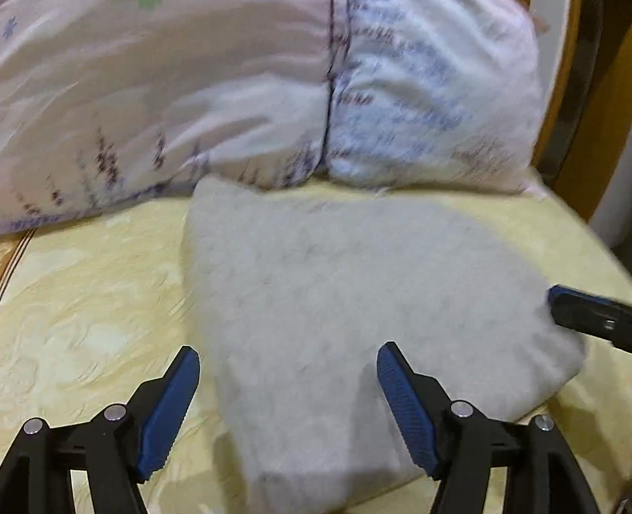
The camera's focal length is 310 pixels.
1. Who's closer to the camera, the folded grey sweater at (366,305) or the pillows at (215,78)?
folded grey sweater
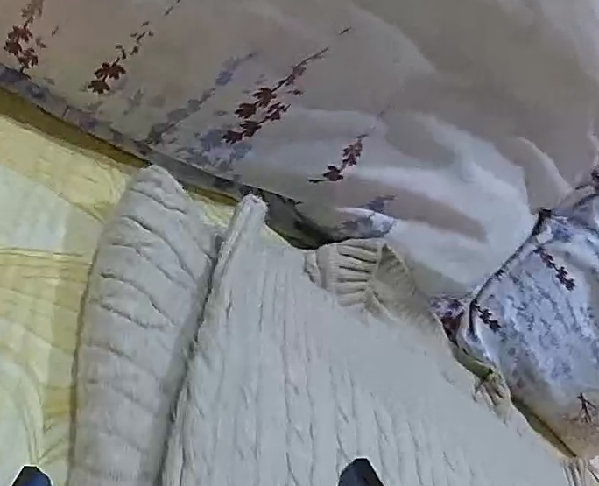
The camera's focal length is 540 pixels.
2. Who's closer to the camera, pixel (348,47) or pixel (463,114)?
pixel (348,47)
